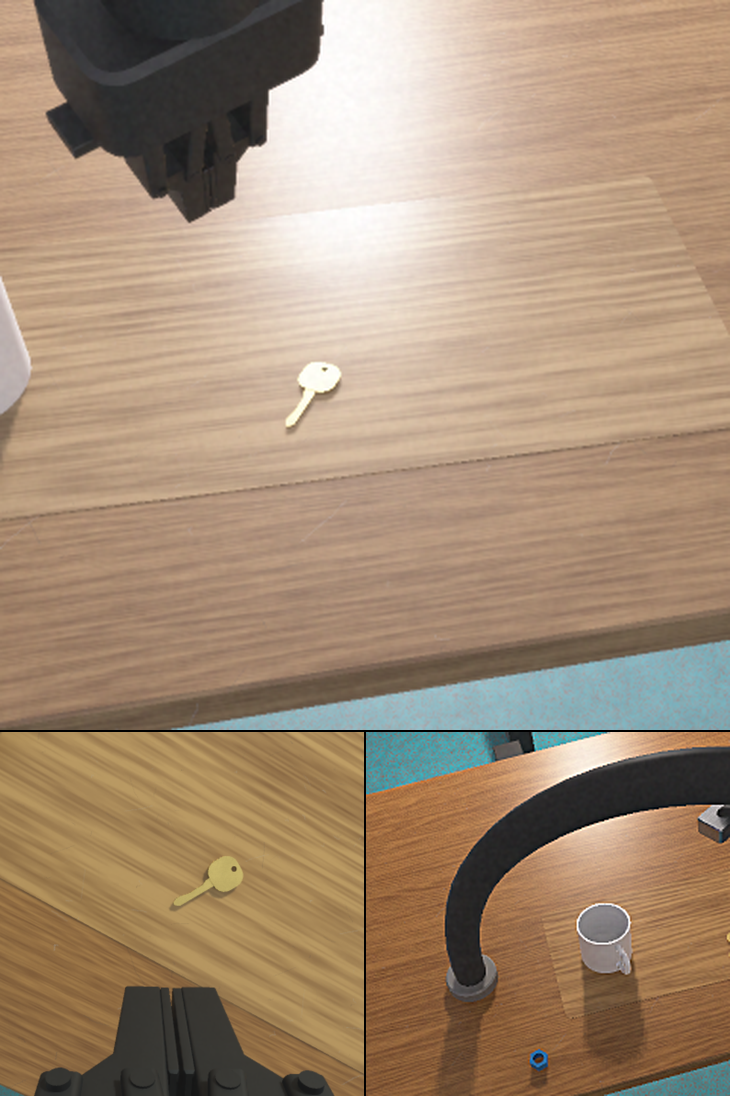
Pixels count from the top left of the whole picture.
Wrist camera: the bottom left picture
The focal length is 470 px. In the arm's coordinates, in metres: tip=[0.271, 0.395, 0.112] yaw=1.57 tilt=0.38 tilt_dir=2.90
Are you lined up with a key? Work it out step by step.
Key: at (217, 878)
Going straight down, the gripper lands at: (118, 942)
Offset right in the picture ≈ 0.066 m
Offset up in the picture ≈ 0.044 m
Picture right, in the arm's axes = (cos(yaw), sin(yaw)) = (cos(1.57), sin(1.57)) = (0.001, 1.000)
Picture up, in the arm's axes = (-sin(yaw), cos(yaw)) = (-1.000, 0.001)
Move = offset right × picture right + offset up × picture up = 0.066 × (0.001, 1.000) + 0.044 × (-1.000, 0.001) = (-0.044, 0.066) m
Goal = tip + move = (0.271, 0.395) + (-0.044, 0.066) = (0.227, 0.461) m
Distance to move = √((-0.044)² + 0.066²) = 0.079 m
Lined up (within 0.02 m)? 0.079 ≥ 0.02, so no
